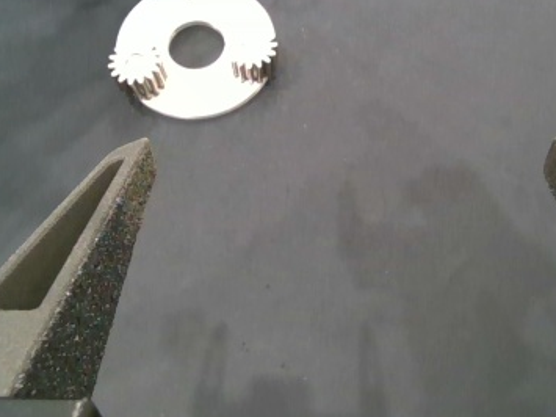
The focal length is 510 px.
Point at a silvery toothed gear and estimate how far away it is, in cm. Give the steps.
Pixel: (190, 93)
Edge pixels: (124, 23), (269, 75)
Apparent span = sqrt((269 - 124)^2 + (75 - 23)^2) = 154 px
Physical span ≈ 13.9 cm
Distance from the camera = focal length * physical span / apparent span = 510 * 13.9 / 154 = 46.0 cm
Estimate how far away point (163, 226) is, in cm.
39.6
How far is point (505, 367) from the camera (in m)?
0.365
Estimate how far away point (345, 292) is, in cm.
38.1
